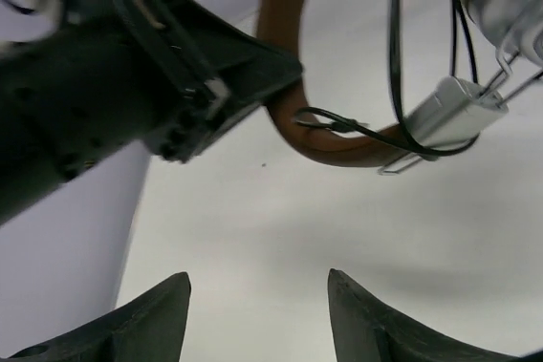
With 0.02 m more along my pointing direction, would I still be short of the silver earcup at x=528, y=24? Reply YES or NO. YES
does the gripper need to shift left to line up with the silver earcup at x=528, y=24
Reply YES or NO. NO
